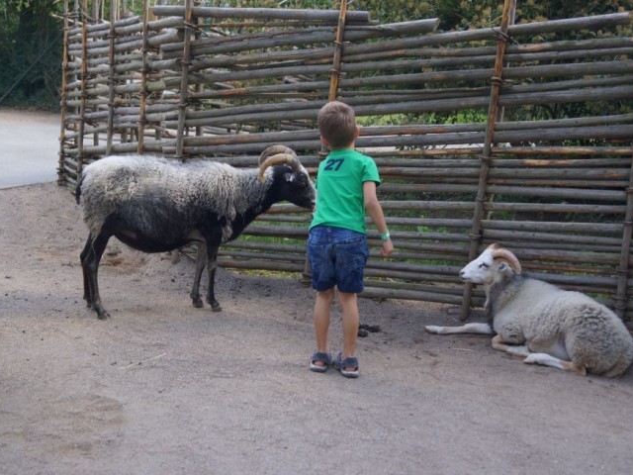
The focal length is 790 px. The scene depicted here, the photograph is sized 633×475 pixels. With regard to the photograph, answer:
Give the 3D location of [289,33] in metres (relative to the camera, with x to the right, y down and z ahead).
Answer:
(-0.24, -1.83, 7.03)

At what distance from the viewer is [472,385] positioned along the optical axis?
485 cm

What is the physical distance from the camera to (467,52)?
6308mm

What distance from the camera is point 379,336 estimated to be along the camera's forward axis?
236 inches

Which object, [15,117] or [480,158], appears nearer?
[480,158]

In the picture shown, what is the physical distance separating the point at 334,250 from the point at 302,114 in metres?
2.54

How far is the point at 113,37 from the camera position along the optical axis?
9.32m

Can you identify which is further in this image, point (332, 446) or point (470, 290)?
point (470, 290)

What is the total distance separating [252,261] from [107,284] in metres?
1.36

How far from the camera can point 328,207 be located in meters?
4.79

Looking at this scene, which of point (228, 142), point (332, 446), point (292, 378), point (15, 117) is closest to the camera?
point (332, 446)

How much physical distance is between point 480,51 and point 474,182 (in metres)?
1.07

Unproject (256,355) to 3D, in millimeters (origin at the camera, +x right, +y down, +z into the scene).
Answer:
(-396, 782, 5198)

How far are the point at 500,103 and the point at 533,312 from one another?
5.57ft

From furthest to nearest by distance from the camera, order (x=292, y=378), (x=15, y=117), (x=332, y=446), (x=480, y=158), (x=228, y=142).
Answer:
1. (x=15, y=117)
2. (x=228, y=142)
3. (x=480, y=158)
4. (x=292, y=378)
5. (x=332, y=446)

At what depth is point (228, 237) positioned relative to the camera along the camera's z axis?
21.8 feet

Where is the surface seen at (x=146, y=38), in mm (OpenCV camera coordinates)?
(-1734, -2037, 8014)

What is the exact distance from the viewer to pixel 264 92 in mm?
7279

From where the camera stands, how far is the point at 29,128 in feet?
60.5

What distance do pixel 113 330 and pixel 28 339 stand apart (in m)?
0.61

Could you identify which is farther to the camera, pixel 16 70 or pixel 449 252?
pixel 16 70

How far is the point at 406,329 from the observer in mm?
6262

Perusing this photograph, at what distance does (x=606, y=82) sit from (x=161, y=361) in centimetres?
380
